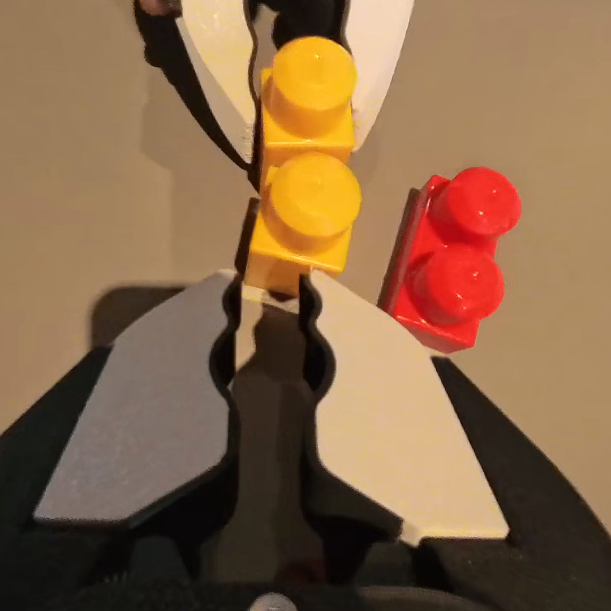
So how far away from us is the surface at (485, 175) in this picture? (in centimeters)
16.6
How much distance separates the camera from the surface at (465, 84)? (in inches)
8.8
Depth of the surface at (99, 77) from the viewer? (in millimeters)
190
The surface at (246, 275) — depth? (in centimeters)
16.9
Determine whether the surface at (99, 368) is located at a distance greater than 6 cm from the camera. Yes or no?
Yes.
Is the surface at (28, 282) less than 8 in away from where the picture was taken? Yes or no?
Yes.
